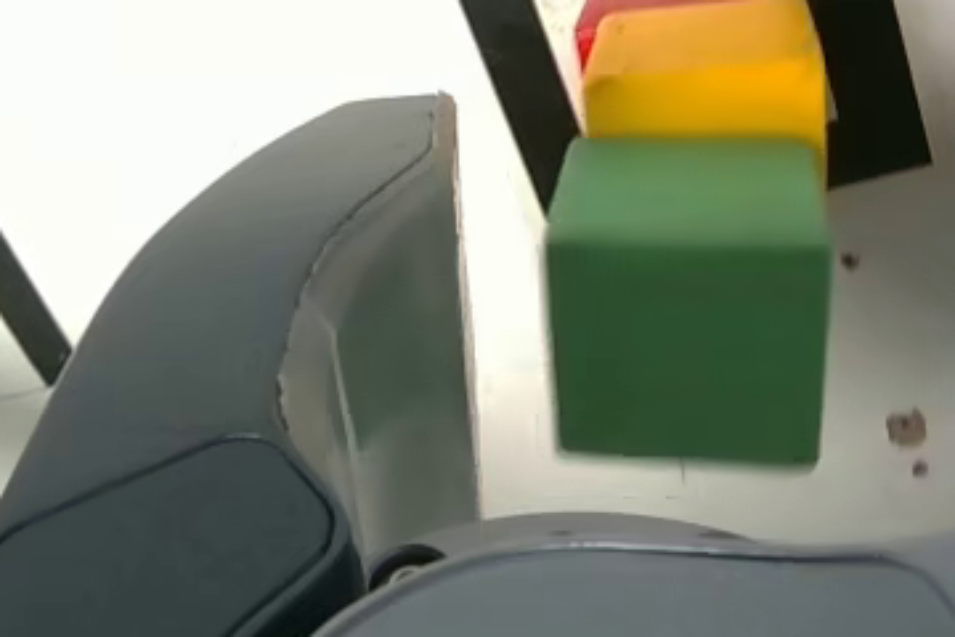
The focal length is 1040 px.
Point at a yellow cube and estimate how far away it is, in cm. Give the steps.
Location: (728, 70)
Edges: (588, 68), (826, 83)
Size in the image = √((826 - 588)² + (83 - 68)²) = 238 px
Actual size ≈ 4.0 cm
Distance = focal length × actual size / size in the image = 1040 × 4.0 / 238 = 17.5 cm
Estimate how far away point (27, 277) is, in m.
0.335
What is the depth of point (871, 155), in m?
0.254
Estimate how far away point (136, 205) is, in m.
0.312
